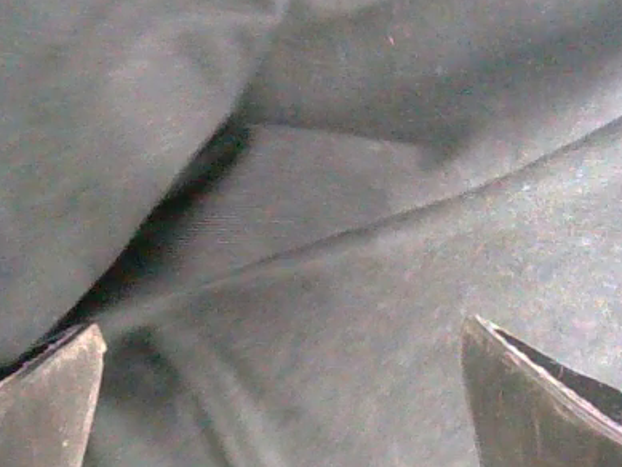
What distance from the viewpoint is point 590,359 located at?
0.203m

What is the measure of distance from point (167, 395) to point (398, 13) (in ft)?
0.409

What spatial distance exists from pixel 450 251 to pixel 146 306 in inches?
3.48

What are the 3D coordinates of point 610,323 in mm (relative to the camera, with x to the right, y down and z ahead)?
(94, 29, 199)

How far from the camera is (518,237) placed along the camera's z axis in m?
0.185

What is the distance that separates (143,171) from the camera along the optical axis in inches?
6.14

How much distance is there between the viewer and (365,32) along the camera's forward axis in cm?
16.0

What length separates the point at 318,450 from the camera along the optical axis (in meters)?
0.198

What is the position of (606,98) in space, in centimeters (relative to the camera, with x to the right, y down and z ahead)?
(8.0, -3.7, 17.5)

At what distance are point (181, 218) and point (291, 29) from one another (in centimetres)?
5.6

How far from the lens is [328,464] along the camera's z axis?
0.200 m

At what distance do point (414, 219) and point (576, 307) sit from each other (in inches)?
2.41

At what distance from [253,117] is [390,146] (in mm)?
38

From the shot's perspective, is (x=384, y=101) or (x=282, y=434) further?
(x=282, y=434)

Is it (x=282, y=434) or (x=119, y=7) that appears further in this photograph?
(x=282, y=434)

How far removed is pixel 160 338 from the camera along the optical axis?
18.0cm

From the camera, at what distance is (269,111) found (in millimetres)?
163

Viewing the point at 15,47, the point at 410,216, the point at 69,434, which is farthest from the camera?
the point at 410,216

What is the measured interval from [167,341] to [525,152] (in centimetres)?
11.5

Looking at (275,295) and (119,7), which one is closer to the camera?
(119,7)

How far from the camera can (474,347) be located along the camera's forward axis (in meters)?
0.139

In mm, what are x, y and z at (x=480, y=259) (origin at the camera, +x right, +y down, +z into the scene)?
(49, 8, 186)

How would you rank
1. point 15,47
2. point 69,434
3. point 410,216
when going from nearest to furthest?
point 69,434
point 15,47
point 410,216
